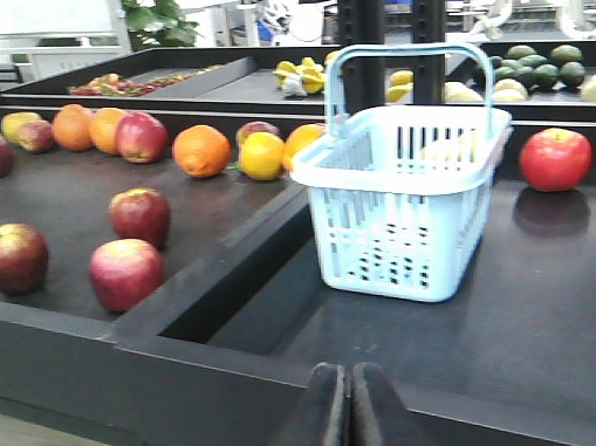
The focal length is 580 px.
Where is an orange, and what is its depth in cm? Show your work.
Location: (200, 145)
Endpoints: (172, 151), (230, 151)
Size in the image = 230 - 172 = 58 px
Actual size: about 9.8 cm
Depth = focal length * actual size / size in the image = 580 * 9.8 / 58 = 98.0 cm
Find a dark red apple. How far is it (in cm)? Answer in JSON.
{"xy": [141, 210], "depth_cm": 75.1}
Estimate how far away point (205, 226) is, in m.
0.858
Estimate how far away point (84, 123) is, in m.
1.241
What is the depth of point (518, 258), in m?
0.705
